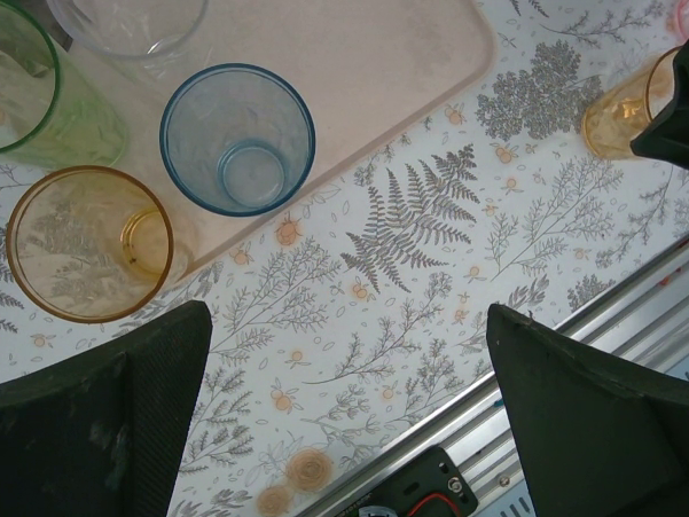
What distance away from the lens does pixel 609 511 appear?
0.260 ft

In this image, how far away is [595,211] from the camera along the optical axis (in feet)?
1.406

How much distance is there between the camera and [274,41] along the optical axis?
1.243 ft

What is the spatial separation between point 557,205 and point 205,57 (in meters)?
0.343

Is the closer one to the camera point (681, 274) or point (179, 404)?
point (179, 404)

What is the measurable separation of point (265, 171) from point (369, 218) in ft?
0.324

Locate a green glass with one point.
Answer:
[26, 94]

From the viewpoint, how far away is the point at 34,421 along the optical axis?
67 millimetres

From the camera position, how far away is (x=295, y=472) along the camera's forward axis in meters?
0.396

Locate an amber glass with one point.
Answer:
[89, 244]

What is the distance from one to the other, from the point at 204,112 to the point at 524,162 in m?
0.290

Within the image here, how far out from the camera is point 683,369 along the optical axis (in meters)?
0.448

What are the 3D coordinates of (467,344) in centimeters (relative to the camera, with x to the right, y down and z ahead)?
(11.3, 7.9, 41.5)

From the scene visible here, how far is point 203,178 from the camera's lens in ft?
0.894

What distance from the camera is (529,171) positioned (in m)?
0.418

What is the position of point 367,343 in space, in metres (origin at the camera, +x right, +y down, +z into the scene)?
(0.020, 0.076, 0.402)

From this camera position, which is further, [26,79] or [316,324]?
[316,324]

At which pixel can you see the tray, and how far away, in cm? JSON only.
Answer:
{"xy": [370, 48], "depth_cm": 39.1}

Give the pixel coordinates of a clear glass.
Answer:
[124,14]

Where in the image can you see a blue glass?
[239, 140]

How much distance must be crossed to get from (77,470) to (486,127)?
409mm

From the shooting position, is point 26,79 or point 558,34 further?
point 558,34
